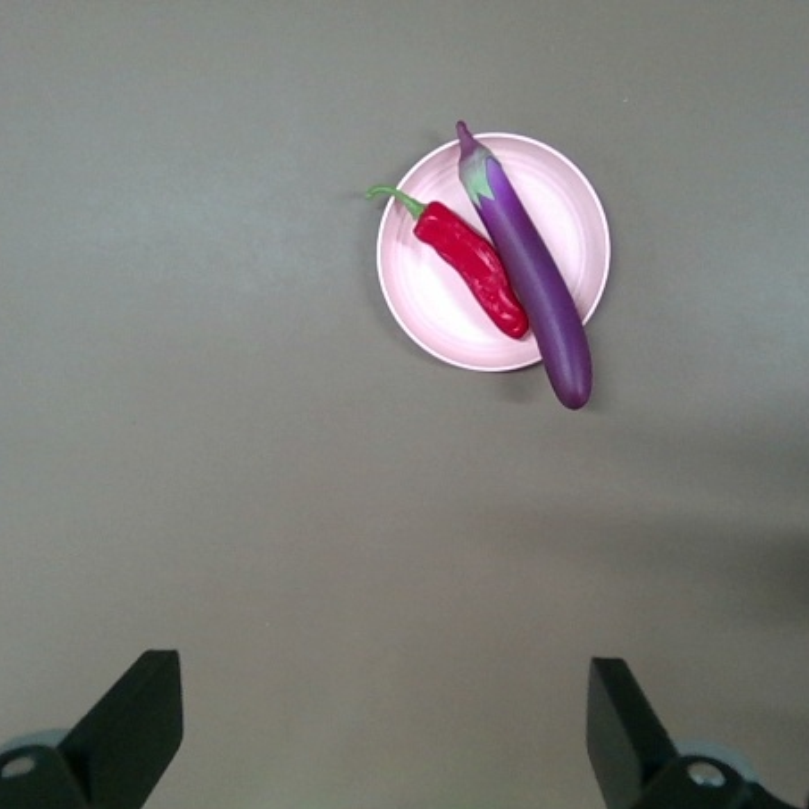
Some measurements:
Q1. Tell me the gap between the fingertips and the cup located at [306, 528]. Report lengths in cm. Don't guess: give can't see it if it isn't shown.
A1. can't see it

